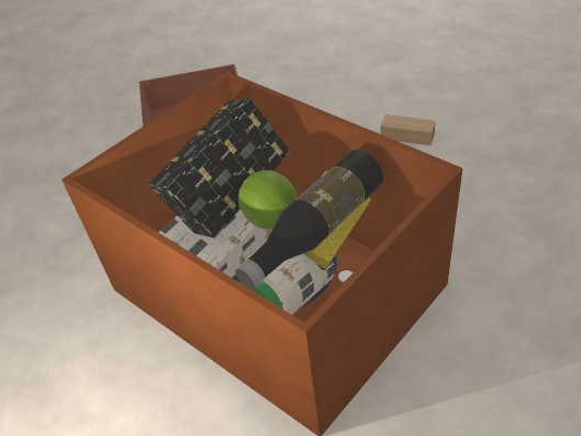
How far away does the block at (408,129) sit from the point where this was shot, in centimetres? Return JSON.
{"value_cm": 113.7}

Give me the direct distance from the block at (408,129) to the bottle at (314,215). Measure in centimetres. Return JSON.
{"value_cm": 46.3}

If you measured straight from the surface at (351,195) to the box at (219,167) with a ruler, what would you get, in centimetres? Return JSON.
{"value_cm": 17.4}

Tell me how far into the scene the surface at (279,168) sits, measured from the camera. Measure in centimetres. Return JSON.
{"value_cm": 100.9}

what is distance of the surface at (81,288) to the camera
Measure in centimetres. Return JSON.
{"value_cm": 97.5}

Depth to the box at (219,167), please. Measure in centimetres. Return JSON.
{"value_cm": 81.4}

Please report the distance between the lens and the bottle at (314,215). Measure in centimetres. Return JSON.
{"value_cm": 74.2}

What is the depth value of the surface at (188,302), in centimetres? Return JSON.
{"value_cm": 77.8}

